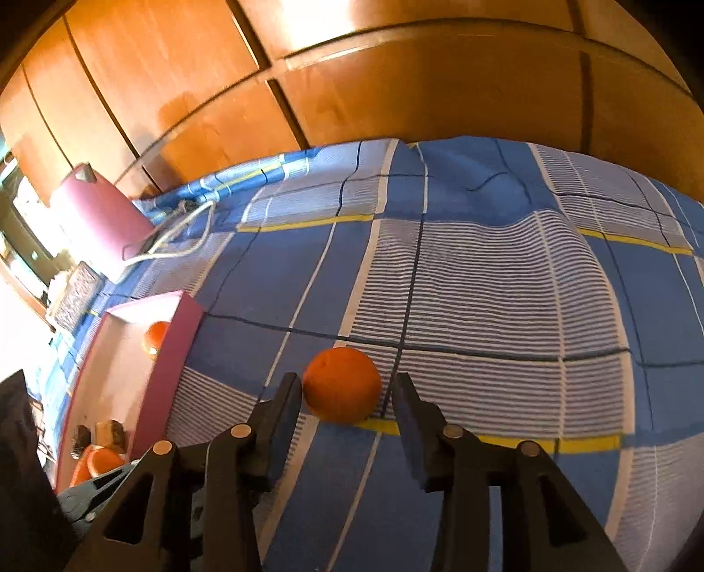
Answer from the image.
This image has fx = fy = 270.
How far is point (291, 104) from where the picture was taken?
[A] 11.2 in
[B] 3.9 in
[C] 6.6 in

A

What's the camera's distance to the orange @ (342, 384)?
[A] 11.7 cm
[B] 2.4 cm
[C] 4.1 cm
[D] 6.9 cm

A

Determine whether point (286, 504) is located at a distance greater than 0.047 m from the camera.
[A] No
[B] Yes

B

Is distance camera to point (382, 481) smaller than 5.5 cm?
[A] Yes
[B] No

B

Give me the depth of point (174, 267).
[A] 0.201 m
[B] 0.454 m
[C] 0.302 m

C

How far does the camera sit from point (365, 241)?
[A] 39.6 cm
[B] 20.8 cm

B

